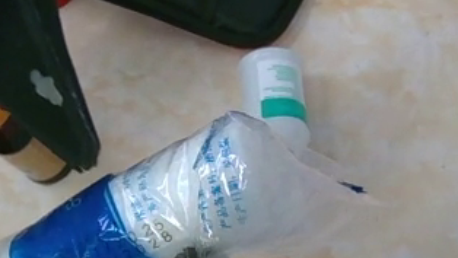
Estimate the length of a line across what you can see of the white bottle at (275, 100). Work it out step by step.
Real span ≈ 4.2 cm
Opposite edges: (242, 105), (304, 97)
Apparent span = √((304 − 242)² + (105 − 97)²) = 63 px
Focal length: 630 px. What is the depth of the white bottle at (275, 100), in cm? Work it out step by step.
Distance = focal length × real span / apparent span = 630 × 4.2 / 63 = 42.0 cm
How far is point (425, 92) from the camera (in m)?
0.440
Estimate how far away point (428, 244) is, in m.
0.402
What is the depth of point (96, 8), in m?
0.544
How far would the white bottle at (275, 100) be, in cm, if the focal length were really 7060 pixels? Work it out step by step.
Distance = focal length × real span / apparent span = 7060 × 4.2 / 63 = 470.7 cm
